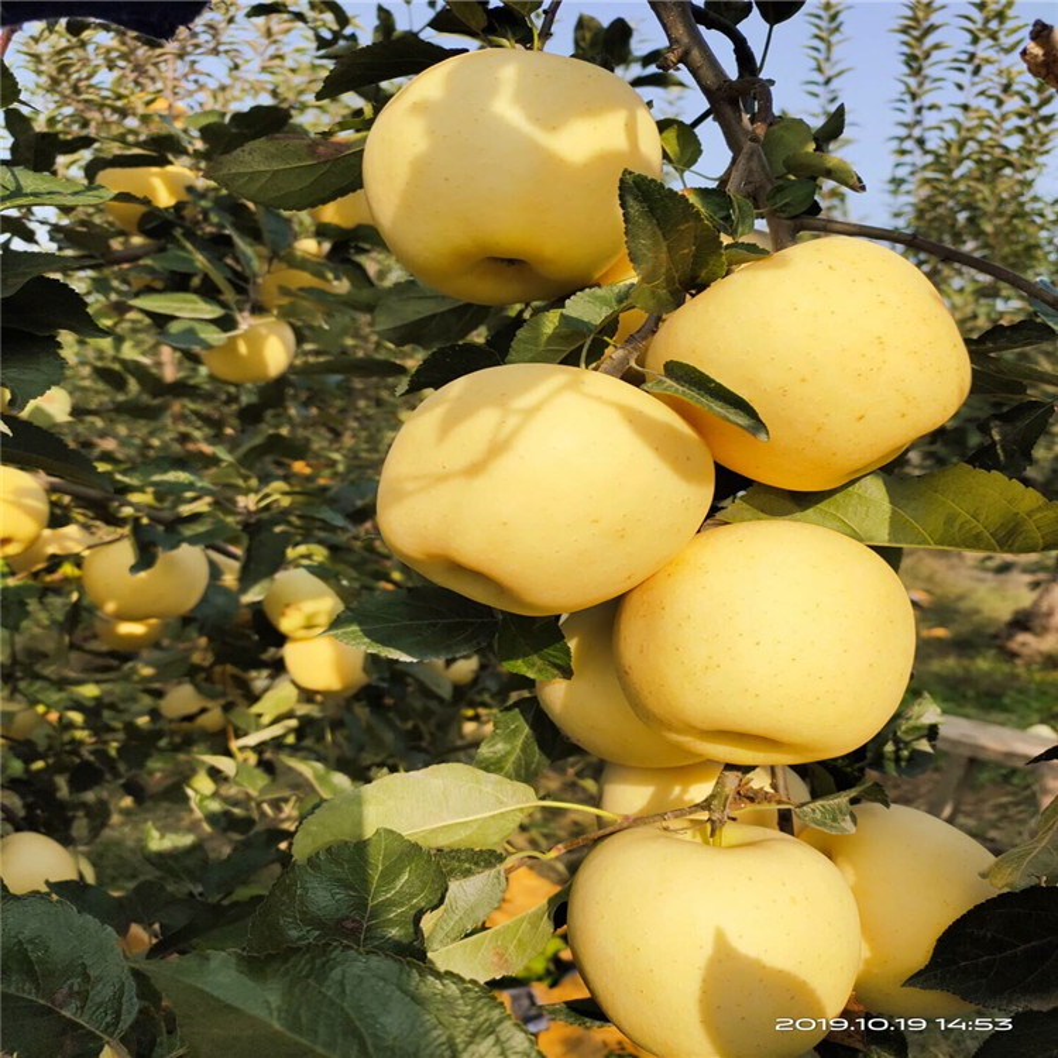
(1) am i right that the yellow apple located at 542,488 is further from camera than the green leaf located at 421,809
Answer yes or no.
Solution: No
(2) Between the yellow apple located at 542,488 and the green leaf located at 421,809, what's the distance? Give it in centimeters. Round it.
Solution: 11 centimeters
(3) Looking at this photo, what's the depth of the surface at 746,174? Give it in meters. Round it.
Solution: 0.40 meters
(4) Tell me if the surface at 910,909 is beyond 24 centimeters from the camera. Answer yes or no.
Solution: Yes
